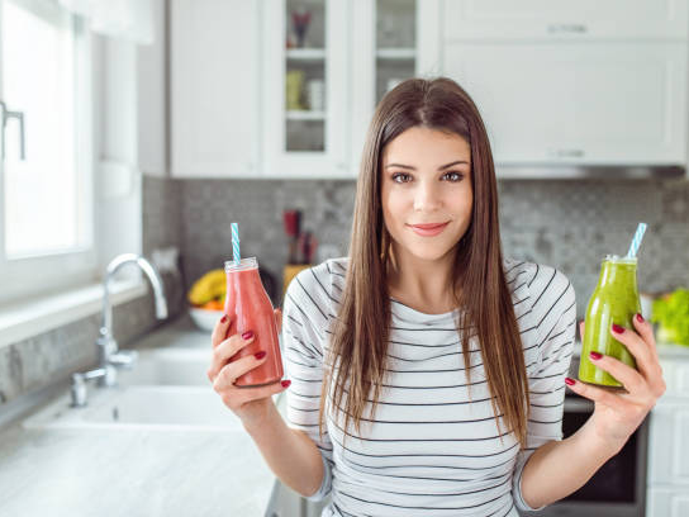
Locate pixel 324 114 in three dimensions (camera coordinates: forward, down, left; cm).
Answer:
(244, -54, 7)

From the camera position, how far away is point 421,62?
7.83ft

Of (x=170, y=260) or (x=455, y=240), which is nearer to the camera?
(x=455, y=240)

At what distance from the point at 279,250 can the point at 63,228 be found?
102 cm

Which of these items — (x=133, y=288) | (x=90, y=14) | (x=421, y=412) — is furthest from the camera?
(x=133, y=288)

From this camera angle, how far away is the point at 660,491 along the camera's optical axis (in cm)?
212

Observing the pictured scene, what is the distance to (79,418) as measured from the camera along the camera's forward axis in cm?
143

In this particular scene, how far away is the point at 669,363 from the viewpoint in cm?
210

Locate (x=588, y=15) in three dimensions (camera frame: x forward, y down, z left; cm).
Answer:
(233, -86, -87)

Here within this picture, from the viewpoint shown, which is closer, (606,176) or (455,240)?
(455,240)

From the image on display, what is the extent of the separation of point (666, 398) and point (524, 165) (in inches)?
36.0

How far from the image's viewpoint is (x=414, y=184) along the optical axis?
1027 mm

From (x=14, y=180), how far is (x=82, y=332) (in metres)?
0.44

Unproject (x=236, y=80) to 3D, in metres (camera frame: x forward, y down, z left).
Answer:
(2.44, -0.67, 0.40)

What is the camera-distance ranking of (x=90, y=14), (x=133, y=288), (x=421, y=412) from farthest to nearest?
1. (x=133, y=288)
2. (x=90, y=14)
3. (x=421, y=412)

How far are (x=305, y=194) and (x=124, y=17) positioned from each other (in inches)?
45.4

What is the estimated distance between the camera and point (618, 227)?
9.01 feet

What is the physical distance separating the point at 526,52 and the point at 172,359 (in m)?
1.61

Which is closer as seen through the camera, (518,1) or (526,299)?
(526,299)

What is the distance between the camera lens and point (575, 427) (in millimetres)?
2141

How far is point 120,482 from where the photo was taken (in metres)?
1.10

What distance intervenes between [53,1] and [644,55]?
6.44 ft

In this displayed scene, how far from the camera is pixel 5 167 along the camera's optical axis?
1.62 meters
